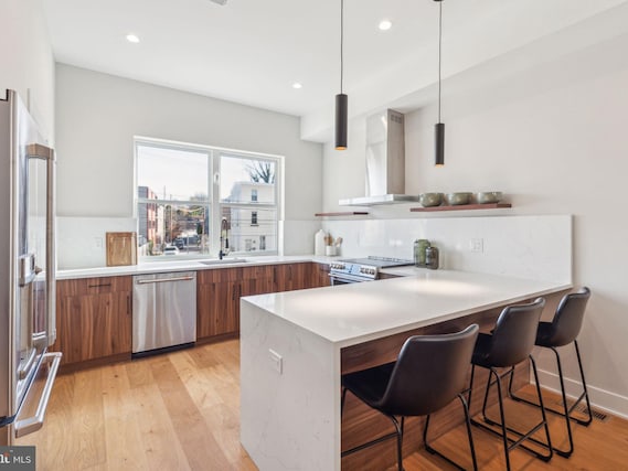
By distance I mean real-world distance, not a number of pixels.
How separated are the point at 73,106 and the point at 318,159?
3010 mm

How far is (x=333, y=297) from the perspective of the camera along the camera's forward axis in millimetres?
1929

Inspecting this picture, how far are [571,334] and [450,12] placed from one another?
233 cm

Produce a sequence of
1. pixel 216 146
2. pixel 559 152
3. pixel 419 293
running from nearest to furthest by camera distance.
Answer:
pixel 419 293, pixel 559 152, pixel 216 146

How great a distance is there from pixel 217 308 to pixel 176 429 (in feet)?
5.20

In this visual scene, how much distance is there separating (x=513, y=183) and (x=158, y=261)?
364 centimetres

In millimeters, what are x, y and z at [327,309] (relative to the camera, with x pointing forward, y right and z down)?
(1657, 65, 366)

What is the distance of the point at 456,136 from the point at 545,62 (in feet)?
2.79

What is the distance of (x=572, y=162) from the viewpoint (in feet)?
7.89

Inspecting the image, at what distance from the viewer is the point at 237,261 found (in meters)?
4.02

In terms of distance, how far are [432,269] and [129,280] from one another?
283 centimetres

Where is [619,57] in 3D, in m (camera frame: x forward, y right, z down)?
(2.18, 1.98, -1.15)

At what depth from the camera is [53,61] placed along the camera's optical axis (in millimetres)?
3099

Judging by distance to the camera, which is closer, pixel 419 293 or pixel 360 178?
pixel 419 293

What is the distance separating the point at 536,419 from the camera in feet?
7.20

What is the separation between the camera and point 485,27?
101 inches

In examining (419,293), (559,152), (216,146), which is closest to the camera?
(419,293)

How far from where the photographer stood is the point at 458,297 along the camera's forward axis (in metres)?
1.95

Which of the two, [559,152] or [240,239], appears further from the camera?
[240,239]

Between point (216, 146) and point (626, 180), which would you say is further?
point (216, 146)

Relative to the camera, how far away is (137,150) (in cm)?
375

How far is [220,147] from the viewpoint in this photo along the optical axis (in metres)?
4.18

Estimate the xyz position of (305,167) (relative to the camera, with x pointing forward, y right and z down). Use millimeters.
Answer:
(4913, -131, -1004)
